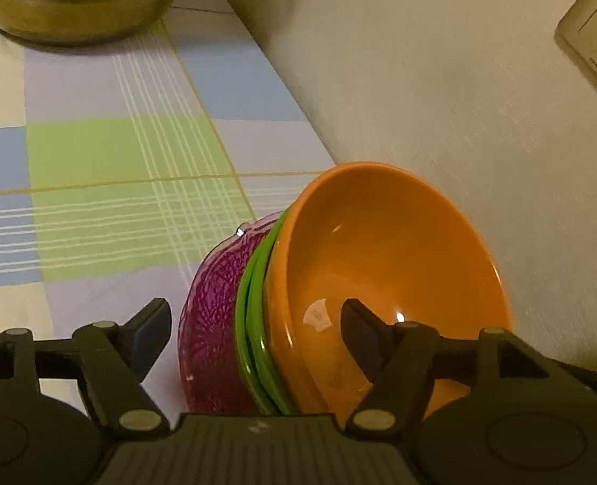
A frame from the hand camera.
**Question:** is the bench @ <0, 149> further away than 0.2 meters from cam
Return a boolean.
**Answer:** true

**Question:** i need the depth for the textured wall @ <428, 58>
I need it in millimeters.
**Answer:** Approximately 317 millimeters.

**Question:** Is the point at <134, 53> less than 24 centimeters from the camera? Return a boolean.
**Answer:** false

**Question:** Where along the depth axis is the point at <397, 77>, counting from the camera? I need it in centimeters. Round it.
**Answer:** Depth: 35 centimeters.

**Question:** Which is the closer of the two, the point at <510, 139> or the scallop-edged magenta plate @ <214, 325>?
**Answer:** Pretty sure it's the scallop-edged magenta plate @ <214, 325>.

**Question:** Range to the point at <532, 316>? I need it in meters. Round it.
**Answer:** Its depth is about 0.28 meters.

